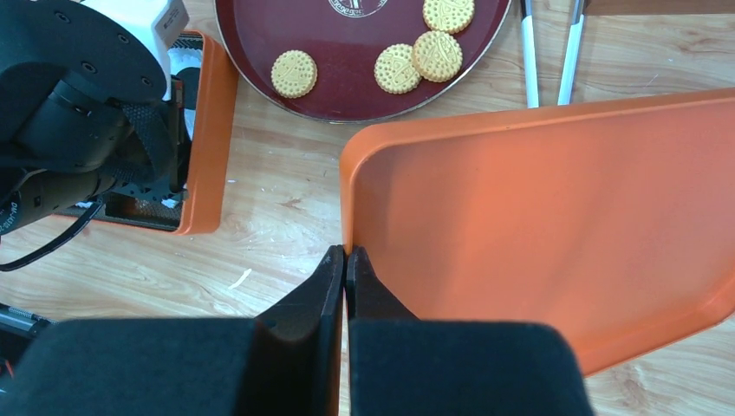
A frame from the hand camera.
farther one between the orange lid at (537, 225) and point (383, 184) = The orange lid at (537, 225)
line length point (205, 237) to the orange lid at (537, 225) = 0.34 m
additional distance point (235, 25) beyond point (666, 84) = 0.07 m
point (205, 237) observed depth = 0.41 m
